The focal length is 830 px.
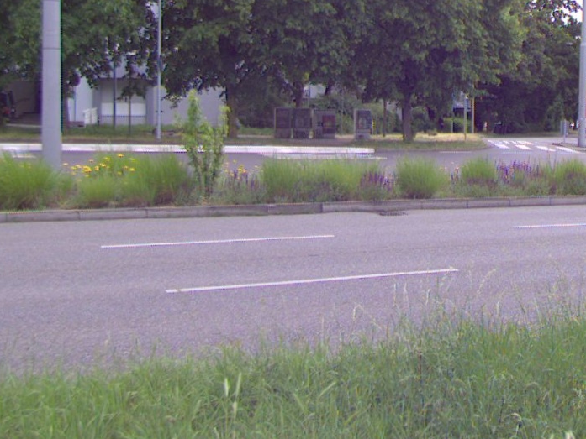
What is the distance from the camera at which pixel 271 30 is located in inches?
1260

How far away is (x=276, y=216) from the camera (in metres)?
12.8

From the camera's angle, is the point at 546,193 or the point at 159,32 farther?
the point at 159,32

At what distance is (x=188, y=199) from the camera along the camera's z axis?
1423 cm

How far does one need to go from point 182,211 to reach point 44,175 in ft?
7.36

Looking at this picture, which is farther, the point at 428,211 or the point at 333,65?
the point at 333,65

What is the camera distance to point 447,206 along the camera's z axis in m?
14.7

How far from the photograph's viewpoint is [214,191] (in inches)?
572

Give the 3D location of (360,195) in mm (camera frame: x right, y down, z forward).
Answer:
(1245, -423, 15024)

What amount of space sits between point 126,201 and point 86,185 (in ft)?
2.13

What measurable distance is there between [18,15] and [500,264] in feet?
81.8

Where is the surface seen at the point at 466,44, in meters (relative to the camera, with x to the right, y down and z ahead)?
(7.60, -7.34, 35.18)

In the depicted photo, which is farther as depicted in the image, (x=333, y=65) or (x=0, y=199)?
(x=333, y=65)

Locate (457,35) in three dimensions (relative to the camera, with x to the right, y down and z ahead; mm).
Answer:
(6544, -6992, 31910)

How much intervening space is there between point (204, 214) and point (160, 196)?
146 centimetres

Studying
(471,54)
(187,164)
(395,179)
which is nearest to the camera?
(187,164)

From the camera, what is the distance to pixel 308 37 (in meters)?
32.9

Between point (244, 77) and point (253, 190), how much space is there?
21.5 meters

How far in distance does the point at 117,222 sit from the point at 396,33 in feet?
76.3

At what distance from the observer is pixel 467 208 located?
14333 millimetres

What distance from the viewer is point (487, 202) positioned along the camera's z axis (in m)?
15.4

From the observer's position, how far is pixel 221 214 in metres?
13.3

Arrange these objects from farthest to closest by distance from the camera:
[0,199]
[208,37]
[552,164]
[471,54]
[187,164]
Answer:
[471,54] → [208,37] → [552,164] → [187,164] → [0,199]
